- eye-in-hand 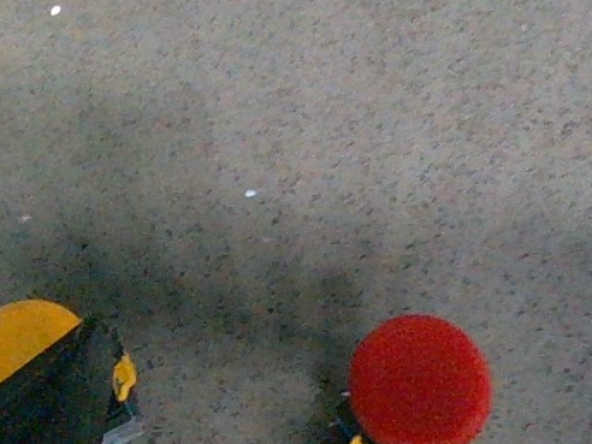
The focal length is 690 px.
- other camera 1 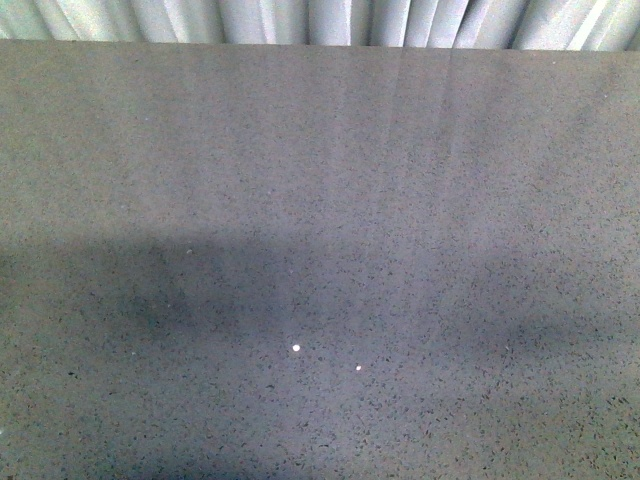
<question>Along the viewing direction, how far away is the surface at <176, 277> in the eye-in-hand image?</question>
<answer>10.7 in</answer>
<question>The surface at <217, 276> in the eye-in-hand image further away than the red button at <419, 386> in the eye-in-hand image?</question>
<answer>Yep</answer>
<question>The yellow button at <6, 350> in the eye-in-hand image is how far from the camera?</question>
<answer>7.3 in</answer>
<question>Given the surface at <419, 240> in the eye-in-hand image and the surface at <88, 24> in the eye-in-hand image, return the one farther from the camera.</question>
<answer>The surface at <88, 24> in the eye-in-hand image</answer>
